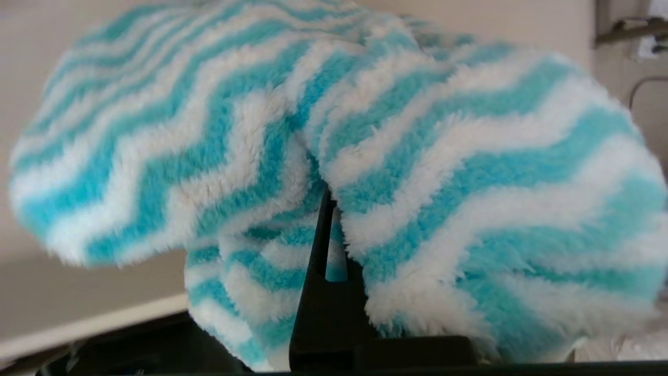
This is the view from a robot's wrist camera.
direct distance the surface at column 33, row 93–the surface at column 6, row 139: 5.9 cm
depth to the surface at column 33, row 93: 34.6 cm
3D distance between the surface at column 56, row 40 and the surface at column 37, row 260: 23.7 cm
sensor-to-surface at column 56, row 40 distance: 32.4 cm
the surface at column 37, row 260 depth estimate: 37.1 cm
